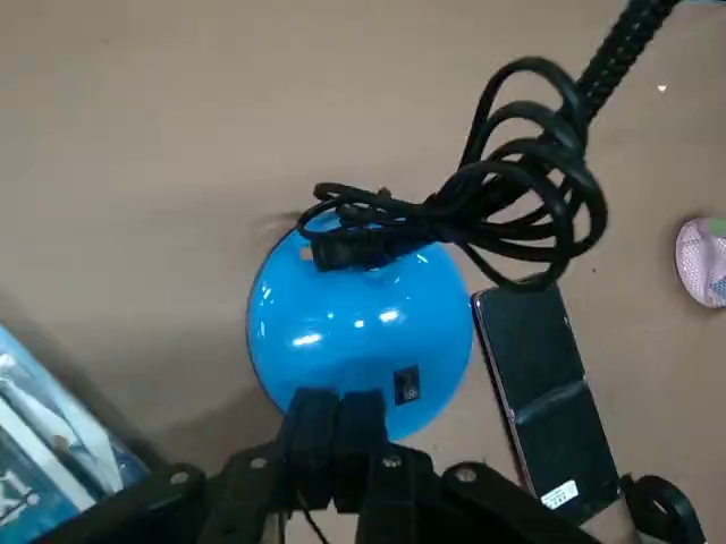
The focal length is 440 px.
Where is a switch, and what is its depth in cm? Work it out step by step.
Pixel: (406, 383)
Opposite edges: (406, 369), (407, 403)
Span in the image = sqrt((407 - 406)**2 + (403 - 369)**2) = 34 px
Physical span ~ 1.8 cm
Distance = focal length * physical span / span in the image = 440 * 1.8 / 34 = 23.3 cm
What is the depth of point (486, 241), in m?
0.147
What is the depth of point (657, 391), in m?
0.348
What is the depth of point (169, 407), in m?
0.218
